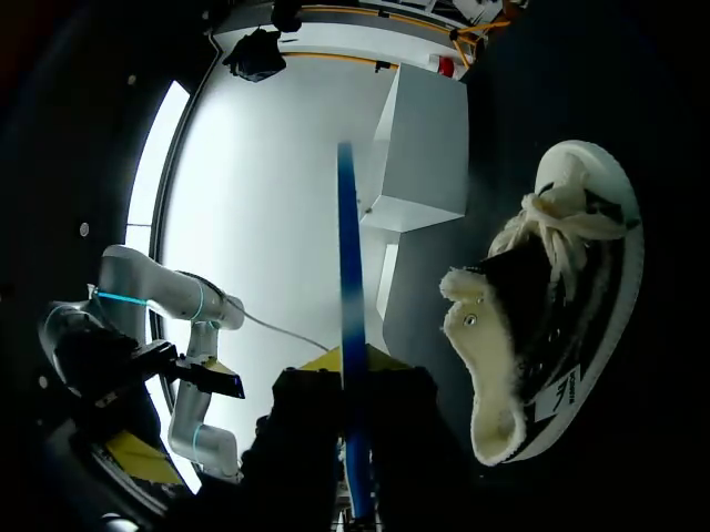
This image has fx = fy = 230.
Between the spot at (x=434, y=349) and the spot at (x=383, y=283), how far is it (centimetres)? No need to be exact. Approx. 118 centimetres
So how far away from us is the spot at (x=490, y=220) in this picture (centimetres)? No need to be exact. Approx. 27 centimetres
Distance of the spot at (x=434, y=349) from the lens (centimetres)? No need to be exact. Approx. 37 centimetres
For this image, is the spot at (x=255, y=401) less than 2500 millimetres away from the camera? Yes
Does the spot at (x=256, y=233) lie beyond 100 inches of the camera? No
